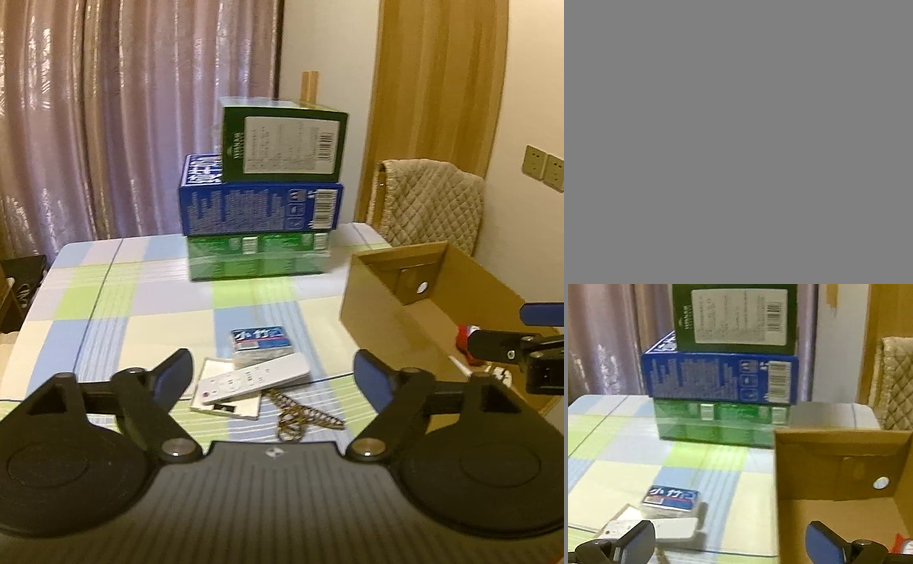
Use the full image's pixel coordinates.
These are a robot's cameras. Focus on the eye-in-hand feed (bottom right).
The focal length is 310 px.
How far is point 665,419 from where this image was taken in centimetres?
60.7

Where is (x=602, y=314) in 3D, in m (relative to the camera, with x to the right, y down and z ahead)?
(-0.733, -0.600, 1.523)

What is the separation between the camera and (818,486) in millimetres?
465

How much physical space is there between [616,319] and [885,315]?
1.365 m

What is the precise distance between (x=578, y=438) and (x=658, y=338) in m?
1.013

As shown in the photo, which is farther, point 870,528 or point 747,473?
point 747,473

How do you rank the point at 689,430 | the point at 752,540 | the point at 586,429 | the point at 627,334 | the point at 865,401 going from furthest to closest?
the point at 627,334 > the point at 865,401 > the point at 586,429 > the point at 689,430 > the point at 752,540

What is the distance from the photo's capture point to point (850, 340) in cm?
81.4

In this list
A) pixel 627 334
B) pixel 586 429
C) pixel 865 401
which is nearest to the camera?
pixel 586 429

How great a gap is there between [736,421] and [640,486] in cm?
20.8

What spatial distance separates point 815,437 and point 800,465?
0.164 ft

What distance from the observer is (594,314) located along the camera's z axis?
4.989 ft

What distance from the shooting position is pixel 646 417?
721 millimetres

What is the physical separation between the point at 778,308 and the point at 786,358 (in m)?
0.082

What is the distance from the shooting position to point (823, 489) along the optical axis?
46.7 centimetres

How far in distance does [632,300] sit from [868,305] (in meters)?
1.213

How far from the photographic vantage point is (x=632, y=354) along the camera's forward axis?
1.629 metres

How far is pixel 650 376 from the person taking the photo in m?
0.564

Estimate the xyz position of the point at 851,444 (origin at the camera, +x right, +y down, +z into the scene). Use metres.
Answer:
(0.155, 0.027, 0.423)

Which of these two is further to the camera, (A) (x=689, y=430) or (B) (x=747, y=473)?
(A) (x=689, y=430)

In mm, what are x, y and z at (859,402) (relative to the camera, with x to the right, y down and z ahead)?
(302, -58, 766)

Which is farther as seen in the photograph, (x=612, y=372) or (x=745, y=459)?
(x=612, y=372)

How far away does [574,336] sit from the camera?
158.6cm
